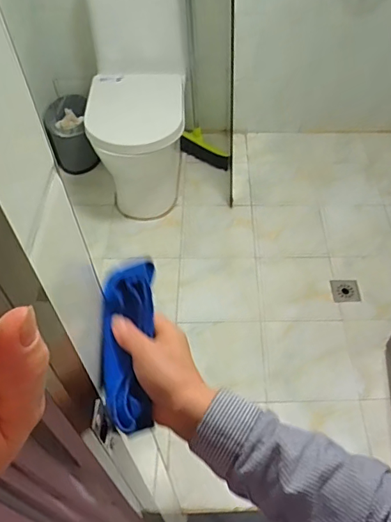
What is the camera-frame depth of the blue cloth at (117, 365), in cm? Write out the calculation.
Edge pixels: (128, 260), (128, 435)
Actual span across the view ≈ 15.7 cm
Span in pixels = 435 - 260 = 175 px
Focal length ≈ 450 px
Distance from the camera = focal length · actual span / span in pixels = 450 · 15.7 / 175 = 40.4 cm
